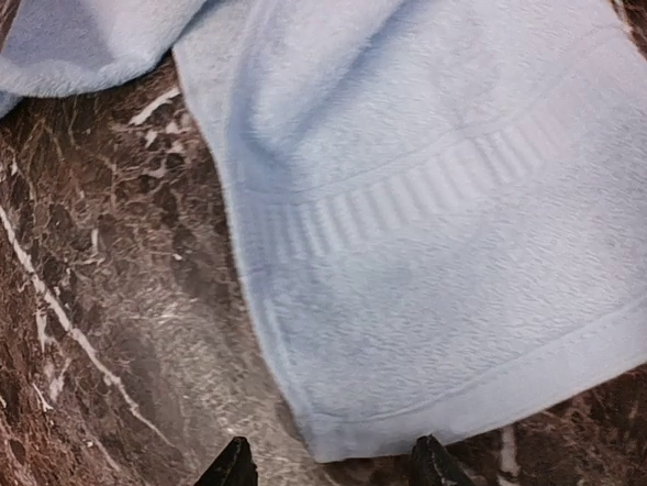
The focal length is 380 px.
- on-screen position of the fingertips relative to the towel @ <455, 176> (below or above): below
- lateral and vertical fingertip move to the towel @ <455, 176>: right by 3.5 cm and up by 6.6 cm
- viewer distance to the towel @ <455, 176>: 10.2 cm
